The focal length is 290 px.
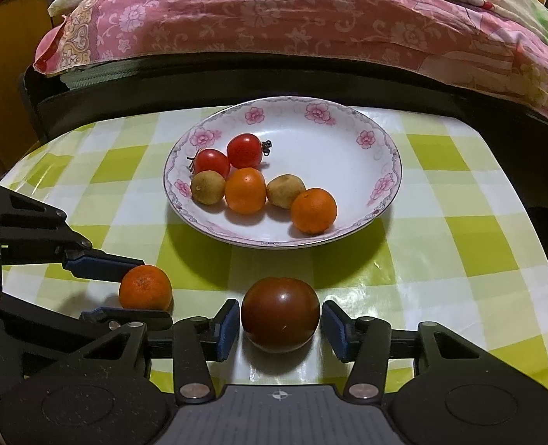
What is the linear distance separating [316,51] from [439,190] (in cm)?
19.6

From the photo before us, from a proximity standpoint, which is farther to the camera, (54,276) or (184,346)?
(54,276)

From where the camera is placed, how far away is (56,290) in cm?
17.8

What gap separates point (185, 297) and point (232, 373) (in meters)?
0.059

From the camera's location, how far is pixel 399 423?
4.1 cm

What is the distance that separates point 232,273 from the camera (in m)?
0.187

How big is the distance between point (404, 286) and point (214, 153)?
0.168 m

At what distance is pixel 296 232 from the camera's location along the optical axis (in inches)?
7.56

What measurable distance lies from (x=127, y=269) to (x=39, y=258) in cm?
5.8

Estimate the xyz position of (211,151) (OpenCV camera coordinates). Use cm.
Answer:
(-4.9, -5.6, 21.9)

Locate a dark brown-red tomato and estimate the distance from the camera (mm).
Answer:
(280,318), 117 mm

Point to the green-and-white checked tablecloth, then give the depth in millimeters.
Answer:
(454, 243), 187 millimeters

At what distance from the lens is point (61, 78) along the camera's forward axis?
1.099 ft

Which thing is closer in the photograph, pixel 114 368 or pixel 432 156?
pixel 114 368

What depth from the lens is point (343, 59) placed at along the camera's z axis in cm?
27.5

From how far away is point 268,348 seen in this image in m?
0.121

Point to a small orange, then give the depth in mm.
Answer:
(146, 287), 153 mm

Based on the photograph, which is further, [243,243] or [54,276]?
[54,276]

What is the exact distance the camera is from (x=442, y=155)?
0.818 feet

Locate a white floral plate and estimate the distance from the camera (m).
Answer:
[341,134], 0.254 m

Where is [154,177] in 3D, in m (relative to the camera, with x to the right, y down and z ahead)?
(-0.113, -0.044, 0.255)
